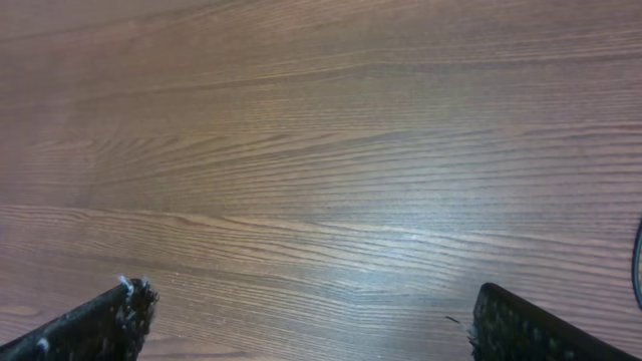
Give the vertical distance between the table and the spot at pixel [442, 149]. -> It's 0.0 inches up.
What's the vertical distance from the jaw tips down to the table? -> The tips are 11.6 inches up.
